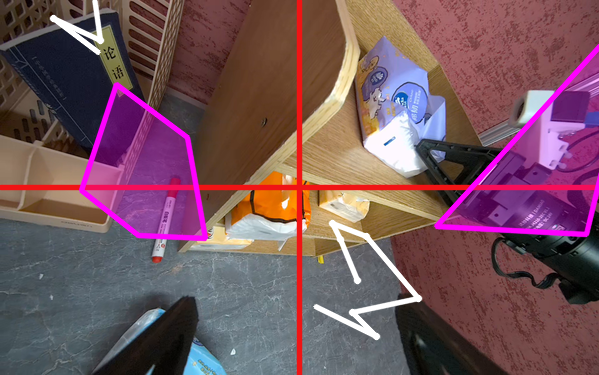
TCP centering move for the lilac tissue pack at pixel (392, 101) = 10.4 cm right; 6.2 cm up
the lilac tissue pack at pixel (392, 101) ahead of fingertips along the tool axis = 18.2 cm
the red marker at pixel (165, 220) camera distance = 36.8 cm
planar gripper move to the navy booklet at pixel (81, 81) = 28.5 cm left; 7.8 cm up
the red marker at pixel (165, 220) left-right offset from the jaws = 23.0 cm left
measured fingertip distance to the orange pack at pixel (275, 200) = 15.5 cm
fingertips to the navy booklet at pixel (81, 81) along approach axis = 24.3 cm
